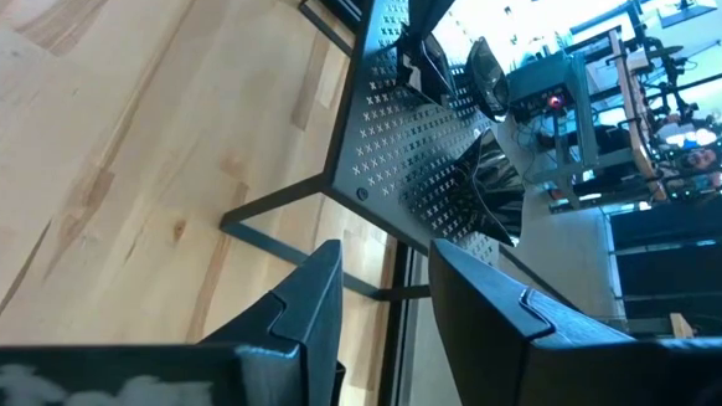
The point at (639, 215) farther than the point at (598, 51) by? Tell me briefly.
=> Something like 1.14 metres.
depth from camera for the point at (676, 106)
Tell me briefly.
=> Somewhere near 3.25 metres.
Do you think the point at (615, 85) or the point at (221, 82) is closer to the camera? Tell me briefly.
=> Going with the point at (221, 82).
